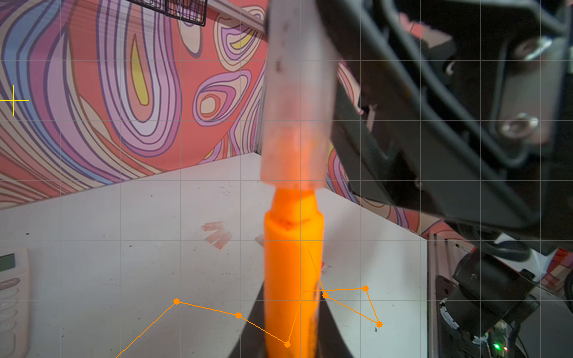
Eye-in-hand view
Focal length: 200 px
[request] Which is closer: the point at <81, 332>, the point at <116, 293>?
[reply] The nearer one is the point at <81, 332>.
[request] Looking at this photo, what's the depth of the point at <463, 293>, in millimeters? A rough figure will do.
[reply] Maybe 335 mm.
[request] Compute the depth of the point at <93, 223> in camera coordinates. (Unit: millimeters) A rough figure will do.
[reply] Depth: 385 mm.
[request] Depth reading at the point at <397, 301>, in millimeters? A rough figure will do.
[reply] 384 mm from the camera.
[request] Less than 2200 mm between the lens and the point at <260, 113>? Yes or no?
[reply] yes
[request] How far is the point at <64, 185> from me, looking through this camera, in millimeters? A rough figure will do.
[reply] Its depth is about 454 mm.
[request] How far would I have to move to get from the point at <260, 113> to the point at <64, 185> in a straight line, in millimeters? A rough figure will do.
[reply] It comes to 646 mm.
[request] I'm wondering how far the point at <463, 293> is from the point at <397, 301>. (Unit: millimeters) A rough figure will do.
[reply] Close to 105 mm.
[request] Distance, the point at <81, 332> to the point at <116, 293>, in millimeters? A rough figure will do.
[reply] Roughly 49 mm.
